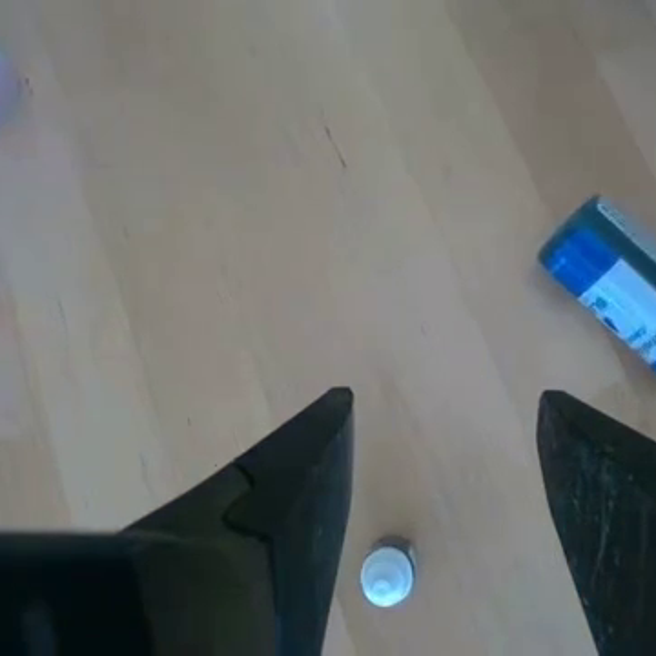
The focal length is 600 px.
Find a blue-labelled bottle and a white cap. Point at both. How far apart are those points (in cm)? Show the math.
Blue-labelled bottle: at (644, 294), depth ≈ 21.2 cm
White cap: at (389, 573), depth ≈ 20.2 cm
Gap in the image plane ≈ 13.2 cm
Depth gap = 21.2 − 20.2 = 1.0 cm
Straight-line distance = √(gap in the image plane² + depth gap²) = √(13.2² + 1.0²) = 13.2 cm
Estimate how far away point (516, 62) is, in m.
0.268
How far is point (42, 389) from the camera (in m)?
0.258
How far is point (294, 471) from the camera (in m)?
0.076
